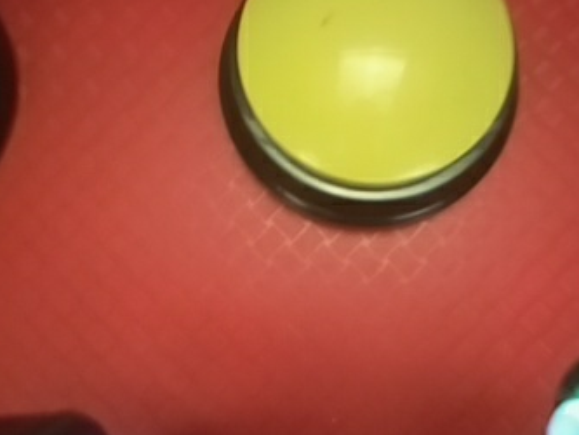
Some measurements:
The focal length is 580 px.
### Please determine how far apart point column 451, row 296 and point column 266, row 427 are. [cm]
6.8 centimetres

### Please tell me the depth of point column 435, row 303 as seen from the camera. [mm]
170 millimetres

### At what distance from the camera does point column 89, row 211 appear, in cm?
18.1 centimetres

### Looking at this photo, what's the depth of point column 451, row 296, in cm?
17.0 centimetres

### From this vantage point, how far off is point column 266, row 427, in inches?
6.7 inches

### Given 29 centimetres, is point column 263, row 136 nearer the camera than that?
yep

